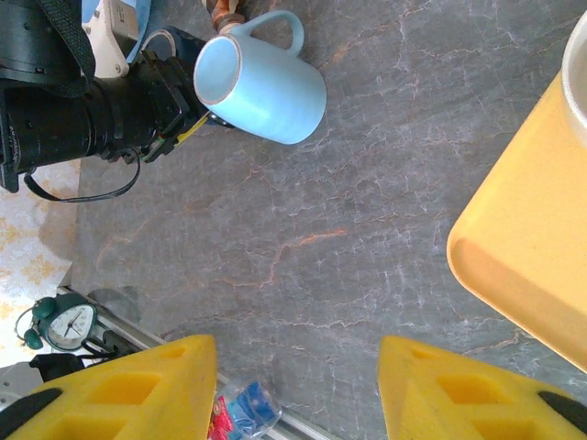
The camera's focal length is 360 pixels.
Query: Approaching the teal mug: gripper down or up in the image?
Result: up
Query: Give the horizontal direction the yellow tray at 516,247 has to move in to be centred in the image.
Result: left
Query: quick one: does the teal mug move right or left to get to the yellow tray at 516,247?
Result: right
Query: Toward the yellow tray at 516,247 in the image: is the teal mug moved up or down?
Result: down
